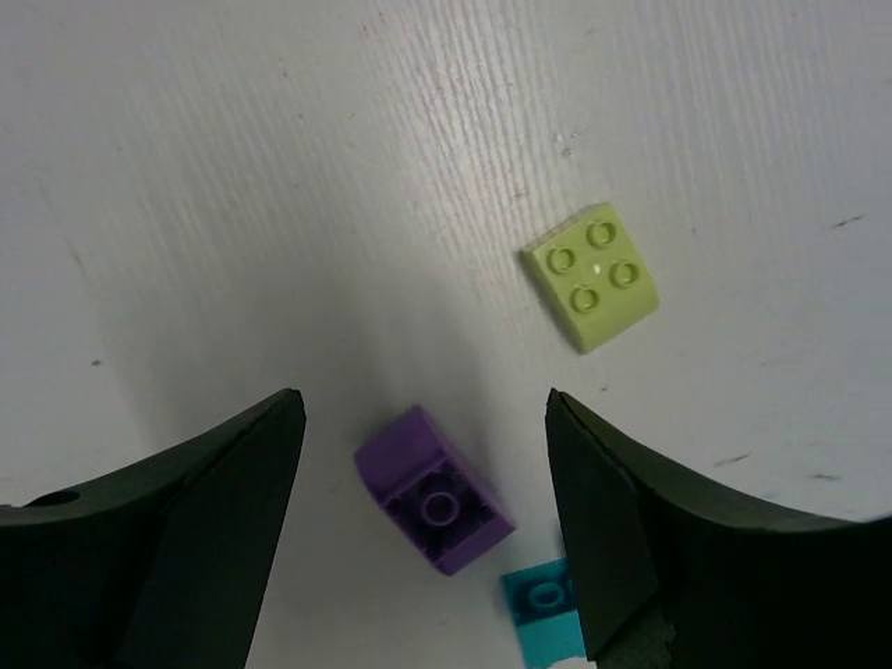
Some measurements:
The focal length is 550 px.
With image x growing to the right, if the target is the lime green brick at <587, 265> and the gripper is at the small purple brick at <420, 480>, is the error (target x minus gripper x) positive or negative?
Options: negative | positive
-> positive
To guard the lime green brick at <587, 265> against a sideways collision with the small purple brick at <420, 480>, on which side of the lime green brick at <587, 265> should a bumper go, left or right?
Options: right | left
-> left
